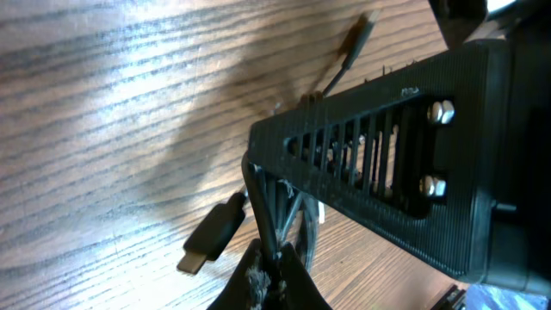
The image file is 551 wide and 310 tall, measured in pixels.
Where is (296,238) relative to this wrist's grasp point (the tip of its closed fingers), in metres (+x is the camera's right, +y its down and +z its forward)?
(0.017, 0.034, 0.131)

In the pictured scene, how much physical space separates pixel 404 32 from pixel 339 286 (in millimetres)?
250

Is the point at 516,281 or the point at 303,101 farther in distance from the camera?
the point at 303,101

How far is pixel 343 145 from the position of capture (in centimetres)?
9.4

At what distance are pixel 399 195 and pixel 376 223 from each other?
0.011 metres

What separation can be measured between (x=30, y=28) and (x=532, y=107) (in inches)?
6.75

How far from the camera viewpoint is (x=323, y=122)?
9.7 centimetres

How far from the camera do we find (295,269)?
71mm

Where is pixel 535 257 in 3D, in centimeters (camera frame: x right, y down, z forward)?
(6.7, 2.6, 7.1)

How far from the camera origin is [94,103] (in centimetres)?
12.7

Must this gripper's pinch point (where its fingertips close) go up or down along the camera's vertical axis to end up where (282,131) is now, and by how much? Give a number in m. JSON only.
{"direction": "up", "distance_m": 0.043}

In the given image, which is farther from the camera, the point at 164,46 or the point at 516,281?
the point at 164,46

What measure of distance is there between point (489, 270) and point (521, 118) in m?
0.041

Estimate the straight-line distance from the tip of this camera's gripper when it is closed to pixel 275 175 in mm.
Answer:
28

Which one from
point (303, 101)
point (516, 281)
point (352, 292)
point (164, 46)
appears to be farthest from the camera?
point (352, 292)

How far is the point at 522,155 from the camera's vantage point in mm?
72

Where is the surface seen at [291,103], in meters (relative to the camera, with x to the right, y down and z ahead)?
(0.010, -0.035, 0.192)

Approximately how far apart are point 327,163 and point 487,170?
4.6 cm

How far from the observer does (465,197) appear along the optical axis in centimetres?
7.4

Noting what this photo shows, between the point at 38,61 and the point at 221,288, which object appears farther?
the point at 221,288

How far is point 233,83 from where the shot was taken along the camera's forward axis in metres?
0.164

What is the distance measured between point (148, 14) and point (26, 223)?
0.110 metres

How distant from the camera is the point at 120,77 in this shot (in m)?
0.131

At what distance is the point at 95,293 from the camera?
0.149 m

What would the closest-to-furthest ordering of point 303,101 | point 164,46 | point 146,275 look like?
point 164,46
point 146,275
point 303,101

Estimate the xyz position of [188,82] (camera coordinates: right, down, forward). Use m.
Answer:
(-0.047, -0.039, 0.149)

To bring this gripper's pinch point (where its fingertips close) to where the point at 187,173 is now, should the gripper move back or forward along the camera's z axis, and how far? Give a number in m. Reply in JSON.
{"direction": "forward", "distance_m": 0.066}
